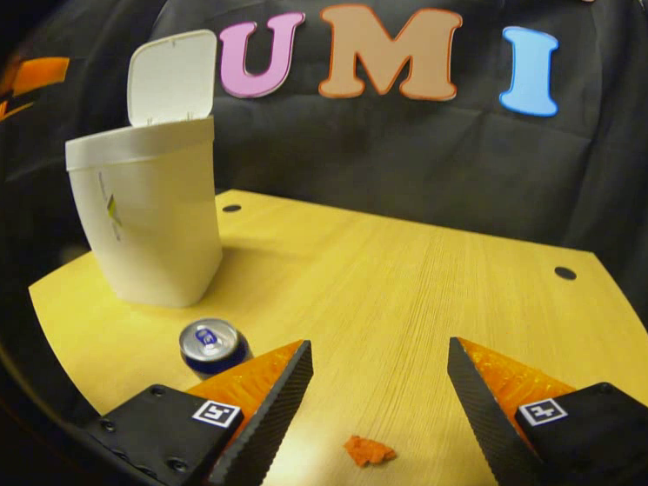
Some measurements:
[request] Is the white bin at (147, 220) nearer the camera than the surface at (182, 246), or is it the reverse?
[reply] That would be the white bin at (147, 220).
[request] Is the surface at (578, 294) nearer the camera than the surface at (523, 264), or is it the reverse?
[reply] That would be the surface at (578, 294).
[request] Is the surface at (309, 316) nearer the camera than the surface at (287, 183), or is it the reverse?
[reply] That would be the surface at (309, 316).
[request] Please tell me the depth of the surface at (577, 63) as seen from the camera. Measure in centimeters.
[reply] About 36.1 centimetres.
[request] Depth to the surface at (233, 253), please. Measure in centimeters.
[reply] About 51.7 centimetres from the camera.
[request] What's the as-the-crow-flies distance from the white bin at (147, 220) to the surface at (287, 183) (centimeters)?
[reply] About 58.5 centimetres, straight-line.
